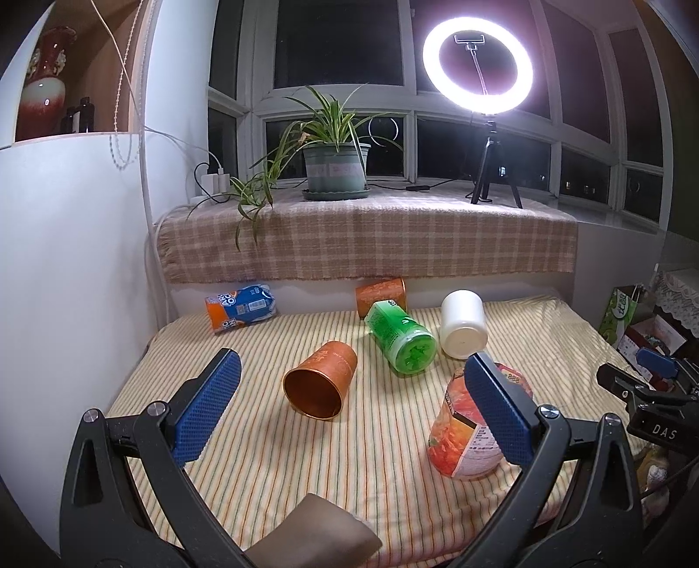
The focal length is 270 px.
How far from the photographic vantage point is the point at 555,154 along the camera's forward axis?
3.433 feet

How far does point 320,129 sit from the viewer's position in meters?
0.469

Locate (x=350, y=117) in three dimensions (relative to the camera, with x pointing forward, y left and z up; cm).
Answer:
(47.6, 0.1, 31.9)

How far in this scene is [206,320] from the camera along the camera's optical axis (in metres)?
0.458

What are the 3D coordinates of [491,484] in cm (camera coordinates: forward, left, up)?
(17.1, -13.4, -19.8)

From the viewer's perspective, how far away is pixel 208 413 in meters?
0.075

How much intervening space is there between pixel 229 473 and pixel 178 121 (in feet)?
2.252

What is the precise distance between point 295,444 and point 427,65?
701 millimetres

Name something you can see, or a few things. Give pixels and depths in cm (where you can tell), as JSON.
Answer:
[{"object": "white cup", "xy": [462, 323], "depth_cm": 33.1}, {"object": "plaid-covered sill", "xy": [371, 235], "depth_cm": 45.1}, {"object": "green cup", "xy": [400, 342], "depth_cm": 31.6}, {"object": "white wall", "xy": [65, 262]}, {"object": "blue-orange carton", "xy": [240, 306], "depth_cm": 42.1}, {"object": "ring light", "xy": [478, 70]}]

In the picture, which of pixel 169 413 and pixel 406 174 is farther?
pixel 406 174

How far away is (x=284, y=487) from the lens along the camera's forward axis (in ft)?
0.617

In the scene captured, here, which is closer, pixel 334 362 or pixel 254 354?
pixel 334 362

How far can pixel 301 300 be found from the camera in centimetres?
49.4

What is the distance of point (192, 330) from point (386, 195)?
478mm

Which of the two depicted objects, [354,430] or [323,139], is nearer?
[354,430]

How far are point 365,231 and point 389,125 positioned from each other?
2.794 ft

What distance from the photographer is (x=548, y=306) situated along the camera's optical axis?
45.0cm

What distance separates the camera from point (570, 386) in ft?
0.847
